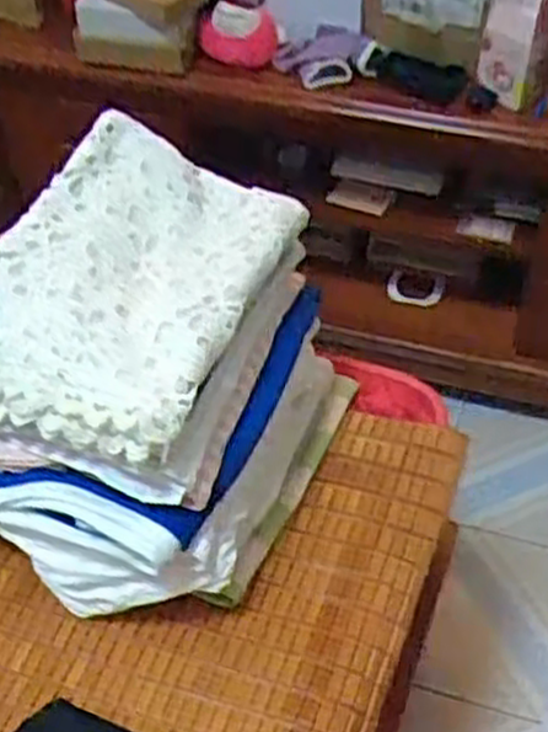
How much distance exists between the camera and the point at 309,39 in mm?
1422

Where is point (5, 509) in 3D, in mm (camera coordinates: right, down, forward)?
(-230, 124, 800)

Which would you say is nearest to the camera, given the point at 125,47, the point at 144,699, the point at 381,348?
the point at 144,699

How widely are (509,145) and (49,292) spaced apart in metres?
0.876

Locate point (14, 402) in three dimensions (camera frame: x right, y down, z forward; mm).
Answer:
(-200, 30, 728)

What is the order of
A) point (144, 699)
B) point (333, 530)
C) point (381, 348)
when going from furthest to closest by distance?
point (381, 348)
point (333, 530)
point (144, 699)

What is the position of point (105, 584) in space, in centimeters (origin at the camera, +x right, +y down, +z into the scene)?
(-14.8, 19.1, 80.3)

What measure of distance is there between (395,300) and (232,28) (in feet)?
1.970

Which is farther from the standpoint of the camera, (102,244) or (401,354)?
(401,354)

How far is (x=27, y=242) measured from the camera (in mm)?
803

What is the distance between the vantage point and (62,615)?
2.770 ft

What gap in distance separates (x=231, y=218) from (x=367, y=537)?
0.324m

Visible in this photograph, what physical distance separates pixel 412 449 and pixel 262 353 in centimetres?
22.7

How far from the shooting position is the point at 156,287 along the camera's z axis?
0.799 meters

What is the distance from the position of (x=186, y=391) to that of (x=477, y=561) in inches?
36.55

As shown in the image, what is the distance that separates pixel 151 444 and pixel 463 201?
104.0 cm

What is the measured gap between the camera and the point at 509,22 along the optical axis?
4.377 ft

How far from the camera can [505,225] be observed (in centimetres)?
160.7

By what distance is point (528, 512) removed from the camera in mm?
1604

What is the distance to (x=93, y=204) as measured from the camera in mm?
839

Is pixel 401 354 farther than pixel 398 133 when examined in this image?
Yes

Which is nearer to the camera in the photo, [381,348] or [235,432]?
[235,432]

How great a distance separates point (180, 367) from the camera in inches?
28.57
